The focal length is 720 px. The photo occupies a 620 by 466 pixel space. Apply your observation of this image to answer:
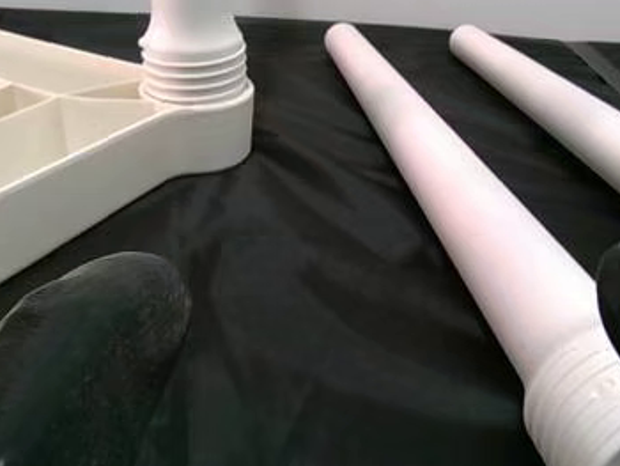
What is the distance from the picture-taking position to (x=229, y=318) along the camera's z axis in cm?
26.0

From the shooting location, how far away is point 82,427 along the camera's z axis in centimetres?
6.9

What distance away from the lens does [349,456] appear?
205mm

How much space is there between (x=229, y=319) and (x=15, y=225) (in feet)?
0.29

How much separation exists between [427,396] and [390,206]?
12.7 centimetres

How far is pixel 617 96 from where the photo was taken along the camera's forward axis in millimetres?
504

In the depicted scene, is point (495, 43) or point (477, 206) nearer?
point (477, 206)

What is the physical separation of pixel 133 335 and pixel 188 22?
0.27 metres

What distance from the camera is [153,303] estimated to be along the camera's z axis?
0.291ft

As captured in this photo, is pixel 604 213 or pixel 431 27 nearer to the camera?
pixel 604 213

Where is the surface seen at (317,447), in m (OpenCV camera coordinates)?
(0.002, 0.061, 0.208)

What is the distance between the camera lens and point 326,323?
25.9cm

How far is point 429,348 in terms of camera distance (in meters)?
0.25

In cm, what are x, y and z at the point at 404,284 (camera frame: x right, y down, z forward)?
(3.7, 2.0, 28.2)

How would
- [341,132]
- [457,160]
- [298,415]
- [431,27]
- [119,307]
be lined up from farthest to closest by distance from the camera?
[431,27] > [341,132] > [457,160] > [298,415] > [119,307]

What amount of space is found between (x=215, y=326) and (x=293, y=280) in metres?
0.04

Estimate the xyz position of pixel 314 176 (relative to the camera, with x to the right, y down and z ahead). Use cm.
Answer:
(0.3, -2.9, 36.7)

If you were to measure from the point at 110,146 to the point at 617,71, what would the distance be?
1.349 feet

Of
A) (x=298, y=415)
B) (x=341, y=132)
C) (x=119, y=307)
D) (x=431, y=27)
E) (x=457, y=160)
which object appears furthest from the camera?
(x=431, y=27)

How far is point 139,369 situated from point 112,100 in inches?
11.95

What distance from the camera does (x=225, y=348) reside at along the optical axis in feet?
0.80

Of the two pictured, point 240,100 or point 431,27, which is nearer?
point 240,100

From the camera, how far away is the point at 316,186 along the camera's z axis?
1.171 ft
